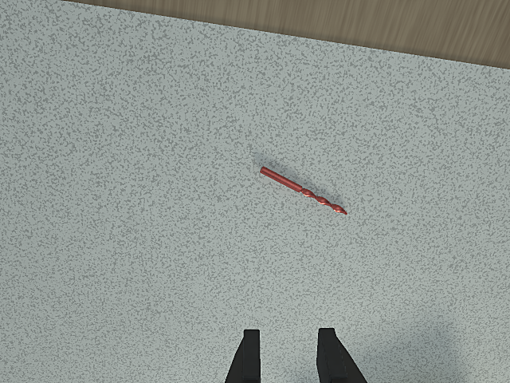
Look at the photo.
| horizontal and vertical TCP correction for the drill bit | 1.1cm to the right, 3.1cm up |
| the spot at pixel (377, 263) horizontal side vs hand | right |
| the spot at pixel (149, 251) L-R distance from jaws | 7.1cm to the left |
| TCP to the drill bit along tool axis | 7.2cm |
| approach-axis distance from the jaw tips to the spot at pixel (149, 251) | 7.3cm |
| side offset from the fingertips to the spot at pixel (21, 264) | 14.2cm to the left |
